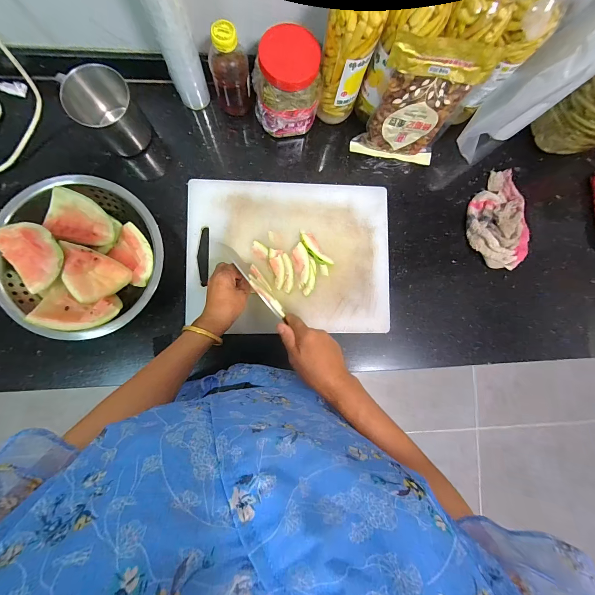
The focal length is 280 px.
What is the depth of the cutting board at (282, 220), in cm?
54.7
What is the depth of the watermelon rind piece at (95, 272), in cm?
47.5
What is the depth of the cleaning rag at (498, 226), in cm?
59.2
